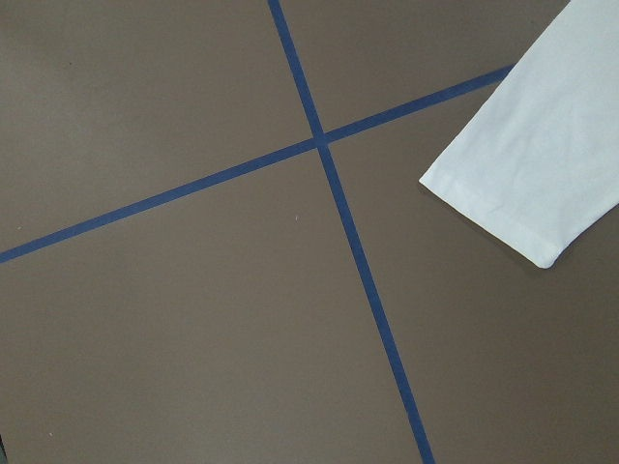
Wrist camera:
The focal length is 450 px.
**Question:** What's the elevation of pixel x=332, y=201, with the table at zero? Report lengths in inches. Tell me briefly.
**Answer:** Relative to the table, the height of pixel x=332, y=201 is 0.0 in.

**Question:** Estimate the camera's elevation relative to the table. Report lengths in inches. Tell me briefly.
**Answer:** The camera is 15.9 in above the table.

